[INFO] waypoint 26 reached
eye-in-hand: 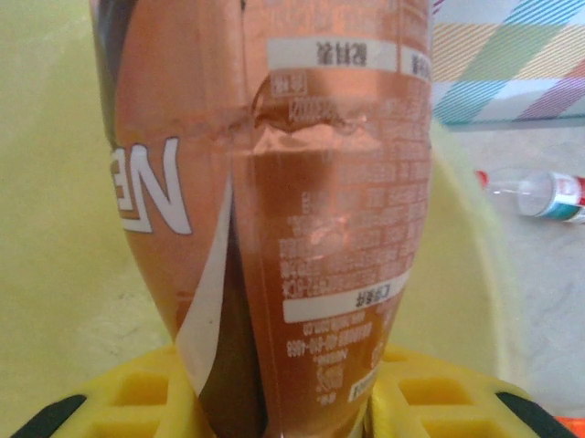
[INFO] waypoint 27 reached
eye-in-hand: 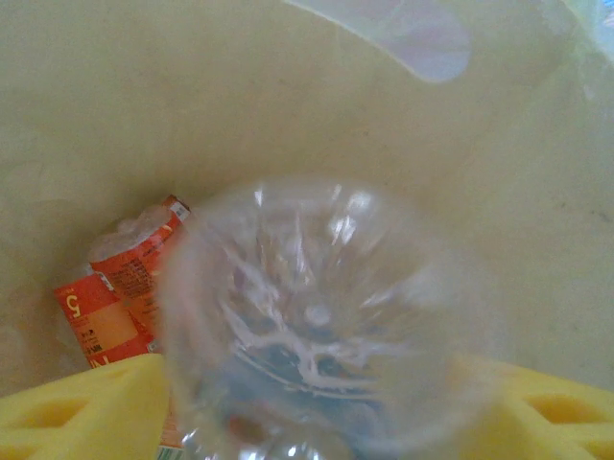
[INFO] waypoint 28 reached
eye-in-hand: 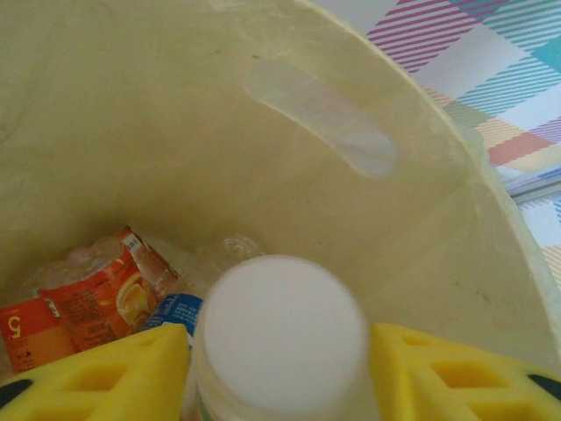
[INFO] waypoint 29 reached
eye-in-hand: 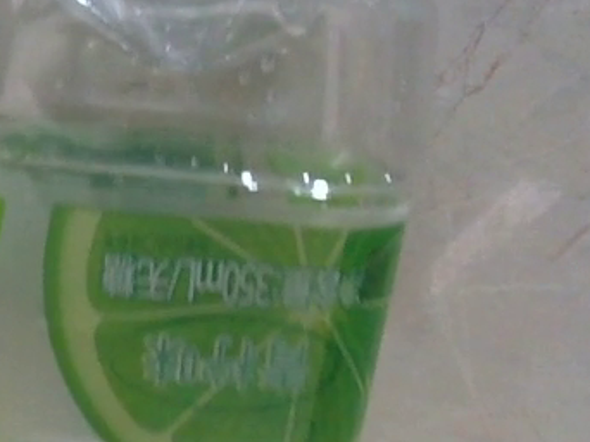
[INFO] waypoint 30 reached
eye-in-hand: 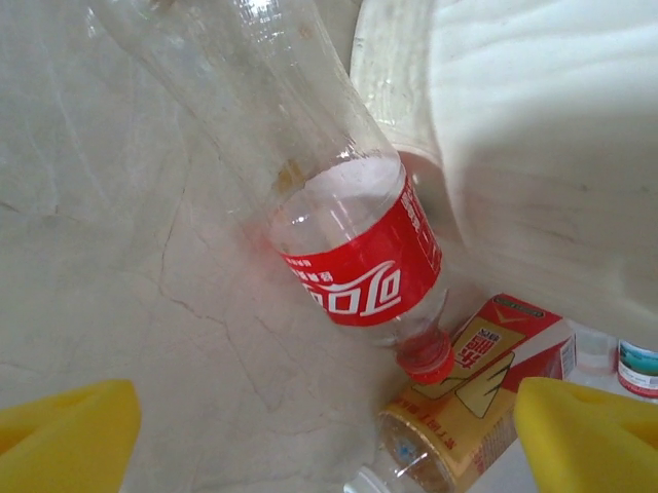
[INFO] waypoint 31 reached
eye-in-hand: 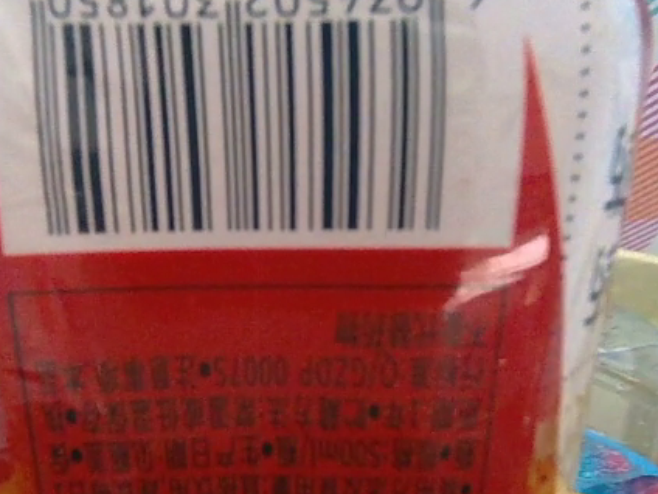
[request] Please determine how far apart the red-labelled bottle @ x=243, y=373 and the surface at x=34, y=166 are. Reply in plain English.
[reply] Estimated: 2.4 centimetres.
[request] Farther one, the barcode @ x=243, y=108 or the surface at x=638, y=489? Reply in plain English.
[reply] The surface at x=638, y=489 sits farther back.
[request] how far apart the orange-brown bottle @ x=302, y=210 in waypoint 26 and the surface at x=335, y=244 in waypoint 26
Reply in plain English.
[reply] ~0.7 centimetres
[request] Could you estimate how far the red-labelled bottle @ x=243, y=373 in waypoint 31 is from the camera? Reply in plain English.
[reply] Around 5.1 centimetres.
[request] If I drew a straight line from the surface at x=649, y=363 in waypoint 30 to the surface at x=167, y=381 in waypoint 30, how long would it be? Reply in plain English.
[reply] 59.4 centimetres or so.
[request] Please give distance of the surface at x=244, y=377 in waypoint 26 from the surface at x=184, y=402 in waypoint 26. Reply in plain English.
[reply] Just about 1.4 centimetres.
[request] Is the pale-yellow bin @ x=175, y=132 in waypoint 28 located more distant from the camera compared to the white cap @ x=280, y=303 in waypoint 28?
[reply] yes
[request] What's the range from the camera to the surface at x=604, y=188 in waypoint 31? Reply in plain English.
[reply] The camera is 5.6 centimetres from the surface at x=604, y=188 in waypoint 31.
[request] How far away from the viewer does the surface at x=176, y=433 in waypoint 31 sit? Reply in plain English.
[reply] Estimated at 5.1 centimetres.
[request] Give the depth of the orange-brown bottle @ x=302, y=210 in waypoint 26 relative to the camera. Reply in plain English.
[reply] Around 5.0 centimetres.
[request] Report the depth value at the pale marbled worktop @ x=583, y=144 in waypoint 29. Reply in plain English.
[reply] Around 12.7 centimetres.
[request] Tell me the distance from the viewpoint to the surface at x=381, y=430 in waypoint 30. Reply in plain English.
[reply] I'd say 25.9 centimetres.
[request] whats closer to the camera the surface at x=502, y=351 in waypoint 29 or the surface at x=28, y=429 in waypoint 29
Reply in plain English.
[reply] The surface at x=28, y=429 in waypoint 29 is the nearer one.
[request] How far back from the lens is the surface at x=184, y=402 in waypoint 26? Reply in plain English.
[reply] The surface at x=184, y=402 in waypoint 26 sits about 6.1 centimetres away.
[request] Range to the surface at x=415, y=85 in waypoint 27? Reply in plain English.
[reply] Estimated at 15.6 centimetres.
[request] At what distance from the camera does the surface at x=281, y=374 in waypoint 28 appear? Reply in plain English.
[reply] Its depth is about 7.1 centimetres.
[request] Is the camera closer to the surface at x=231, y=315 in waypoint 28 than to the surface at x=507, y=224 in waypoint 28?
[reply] yes
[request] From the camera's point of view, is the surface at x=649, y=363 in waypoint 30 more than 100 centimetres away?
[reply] no
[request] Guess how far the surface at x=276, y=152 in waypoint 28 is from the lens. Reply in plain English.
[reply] Roughly 19.7 centimetres.
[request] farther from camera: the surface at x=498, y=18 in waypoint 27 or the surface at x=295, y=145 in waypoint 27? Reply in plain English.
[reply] Looks like the surface at x=295, y=145 in waypoint 27.
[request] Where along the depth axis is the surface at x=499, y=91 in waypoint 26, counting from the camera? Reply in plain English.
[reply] Somewhere near 50.6 centimetres.
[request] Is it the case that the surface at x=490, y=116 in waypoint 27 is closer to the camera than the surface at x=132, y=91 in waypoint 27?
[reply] yes
